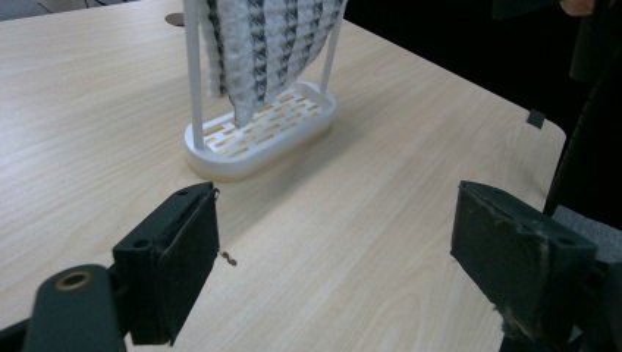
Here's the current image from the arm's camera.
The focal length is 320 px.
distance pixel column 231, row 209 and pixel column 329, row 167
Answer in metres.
0.102 m
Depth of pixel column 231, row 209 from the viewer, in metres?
0.252 m
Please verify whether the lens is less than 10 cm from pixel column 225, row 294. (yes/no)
No
